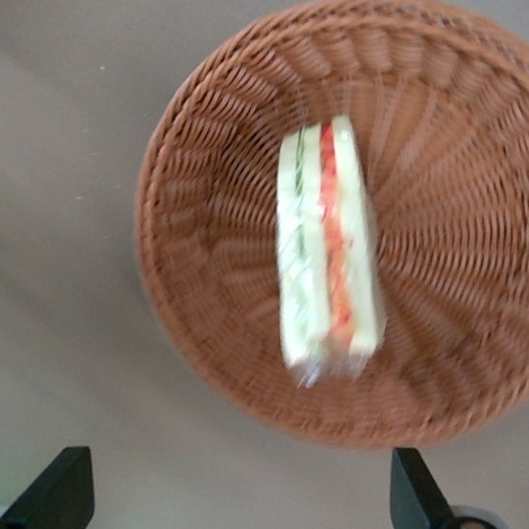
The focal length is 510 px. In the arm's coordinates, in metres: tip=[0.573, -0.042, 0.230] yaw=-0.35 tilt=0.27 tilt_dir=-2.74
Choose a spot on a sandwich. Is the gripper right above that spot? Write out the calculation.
Sandwich: at (326, 266)
Going straight down, the gripper lands at: (303, 316)
Error right in the image ~ 0.010 m
Error up in the image ~ 0.024 m
Image right, in the arm's axes = (cos(yaw), sin(yaw)) = (cos(-0.35), sin(-0.35)) = (0.939, -0.343)
Image up, in the arm's axes = (-sin(yaw), cos(yaw)) = (0.343, 0.939)
Move = error right * image right + error up * image up = 0.010 * (0.939, -0.343) + 0.024 * (0.343, 0.939) = (0.018, 0.019) m
Target = tip + move = (0.573, -0.042) + (0.018, 0.019) = (0.591, -0.023) m
Distance to move = sqrt(0.018**2 + 0.019**2) = 0.026 m
Lined up (within 0.02 m)? 0.026 >= 0.02, so no
